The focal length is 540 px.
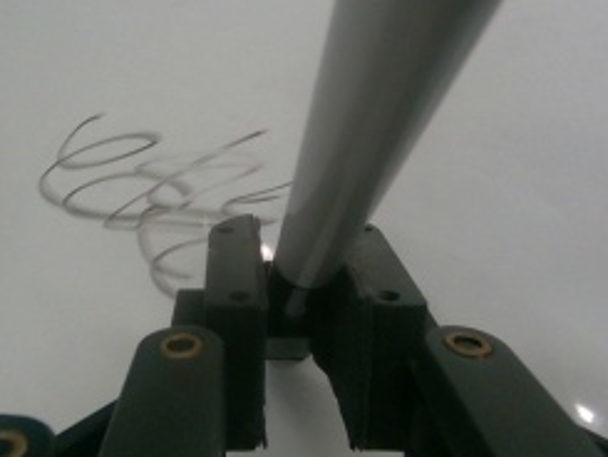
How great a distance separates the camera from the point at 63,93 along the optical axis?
0.541 feet

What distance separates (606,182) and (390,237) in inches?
1.69

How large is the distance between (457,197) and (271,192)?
4.3cm

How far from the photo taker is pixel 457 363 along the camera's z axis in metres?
0.07

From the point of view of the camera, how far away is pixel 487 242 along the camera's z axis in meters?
0.12

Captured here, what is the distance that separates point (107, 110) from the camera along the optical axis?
0.16 m

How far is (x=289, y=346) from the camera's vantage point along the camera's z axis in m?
0.10

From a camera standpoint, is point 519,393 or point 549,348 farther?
point 549,348

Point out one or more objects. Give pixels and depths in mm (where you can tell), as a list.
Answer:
- looping scribble (145, 187): 144 mm
- grey marker (388, 83)

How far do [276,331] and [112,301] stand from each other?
0.06 meters

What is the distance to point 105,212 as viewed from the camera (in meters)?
0.14

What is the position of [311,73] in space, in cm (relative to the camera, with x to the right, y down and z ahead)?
(0.2, -4.0, 14.2)

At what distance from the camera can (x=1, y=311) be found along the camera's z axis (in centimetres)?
14.4

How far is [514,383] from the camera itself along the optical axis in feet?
0.21

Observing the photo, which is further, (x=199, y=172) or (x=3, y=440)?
(x=199, y=172)

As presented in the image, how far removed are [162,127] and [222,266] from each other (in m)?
0.08

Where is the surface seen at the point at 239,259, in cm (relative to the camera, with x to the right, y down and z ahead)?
(-1.1, 0.5, 9.0)
